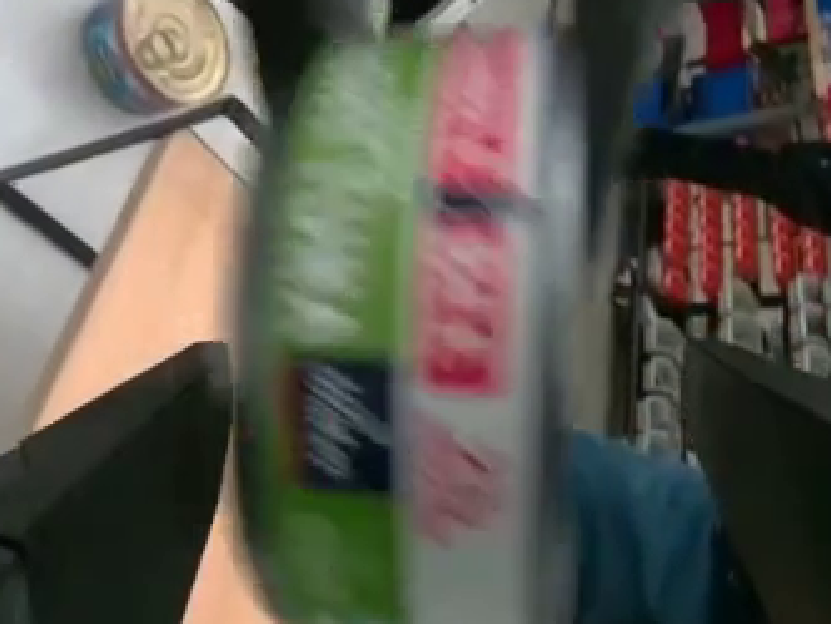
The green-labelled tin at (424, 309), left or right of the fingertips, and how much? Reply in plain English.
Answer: Probably 0.006 m left.
